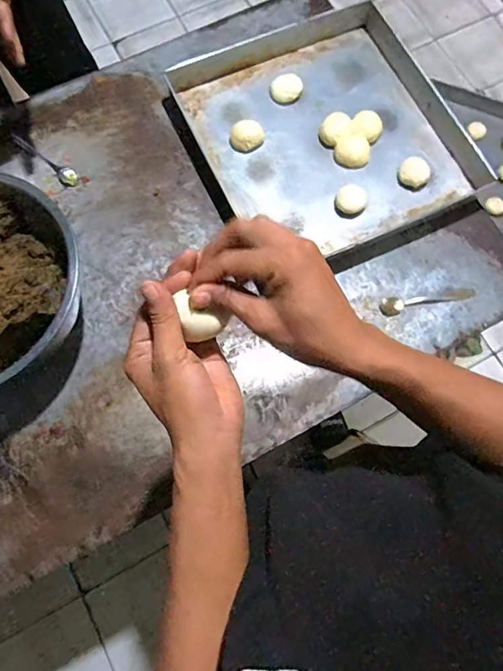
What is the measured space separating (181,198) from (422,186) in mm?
441

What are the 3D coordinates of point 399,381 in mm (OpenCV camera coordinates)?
(111, 34, 341)

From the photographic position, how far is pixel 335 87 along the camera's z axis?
0.89 m

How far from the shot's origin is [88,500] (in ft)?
2.25

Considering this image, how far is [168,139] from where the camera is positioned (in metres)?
0.85

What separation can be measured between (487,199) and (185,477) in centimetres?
138.7

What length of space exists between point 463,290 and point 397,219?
0.17 m

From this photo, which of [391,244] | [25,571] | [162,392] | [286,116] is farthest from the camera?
[286,116]

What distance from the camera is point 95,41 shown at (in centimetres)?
181.8

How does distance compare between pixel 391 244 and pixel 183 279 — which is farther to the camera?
pixel 391 244

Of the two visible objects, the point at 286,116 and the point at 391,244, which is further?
the point at 286,116

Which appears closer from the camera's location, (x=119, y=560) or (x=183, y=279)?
(x=183, y=279)

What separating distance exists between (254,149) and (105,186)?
0.29m

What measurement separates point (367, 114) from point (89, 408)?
2.381ft

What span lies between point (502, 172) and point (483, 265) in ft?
2.67

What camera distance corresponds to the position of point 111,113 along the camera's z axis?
877 mm

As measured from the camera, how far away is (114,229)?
0.81 meters

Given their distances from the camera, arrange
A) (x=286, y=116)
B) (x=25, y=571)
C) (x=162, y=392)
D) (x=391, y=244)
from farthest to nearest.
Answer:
1. (x=286, y=116)
2. (x=391, y=244)
3. (x=25, y=571)
4. (x=162, y=392)

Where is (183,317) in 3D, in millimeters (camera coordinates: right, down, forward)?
(-52, -14, 347)

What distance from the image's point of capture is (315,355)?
33.8cm

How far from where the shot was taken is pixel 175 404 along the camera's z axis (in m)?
0.33

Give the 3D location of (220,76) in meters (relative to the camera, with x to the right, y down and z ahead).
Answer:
(-0.062, -0.521, 0.905)

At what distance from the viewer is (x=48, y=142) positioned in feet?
2.80
